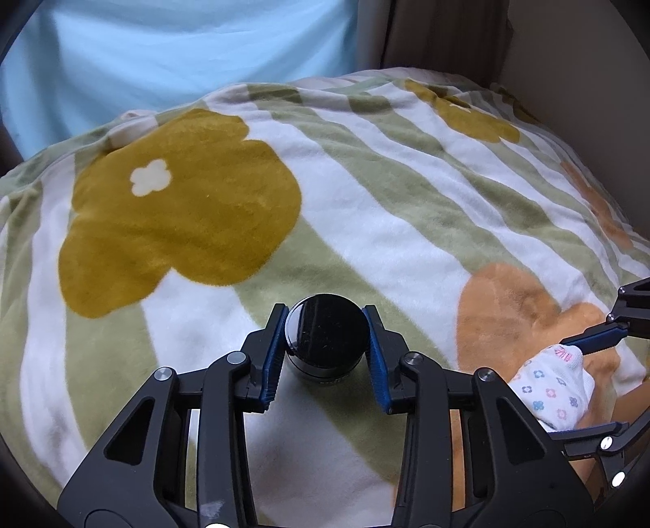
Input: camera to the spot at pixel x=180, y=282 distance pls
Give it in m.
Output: 0.138 metres
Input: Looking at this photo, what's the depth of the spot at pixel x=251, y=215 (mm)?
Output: 165 millimetres
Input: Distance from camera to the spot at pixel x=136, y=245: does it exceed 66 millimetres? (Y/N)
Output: Y
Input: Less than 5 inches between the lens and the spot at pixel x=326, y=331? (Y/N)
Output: Y
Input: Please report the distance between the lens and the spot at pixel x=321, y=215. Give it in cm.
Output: 16.3 centimetres
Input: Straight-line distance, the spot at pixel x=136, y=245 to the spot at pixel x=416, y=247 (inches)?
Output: 7.8 inches
